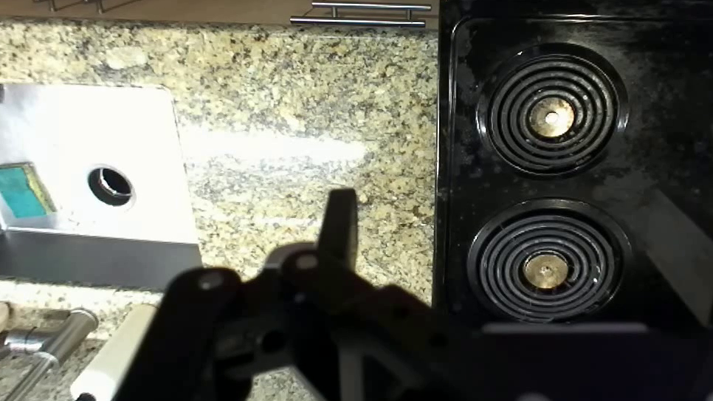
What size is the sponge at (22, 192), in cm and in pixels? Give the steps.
Actual size ≈ 11.8 cm
Edges: (6, 164), (37, 217)
Size in pixels = √((37 − 6)² + (217 − 164)²) = 61 px
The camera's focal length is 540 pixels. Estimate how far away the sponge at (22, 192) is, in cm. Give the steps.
Distance = focal length × actual size ÷ size in pixels = 540 × 11.8 ÷ 61 = 104.5 cm
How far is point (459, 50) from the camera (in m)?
0.67
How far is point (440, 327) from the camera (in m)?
0.09
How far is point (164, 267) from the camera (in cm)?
102.3
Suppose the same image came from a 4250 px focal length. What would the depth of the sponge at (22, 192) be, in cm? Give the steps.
Distance = focal length × actual size ÷ size in pixels = 4250 × 11.8 ÷ 61 = 822.1 cm
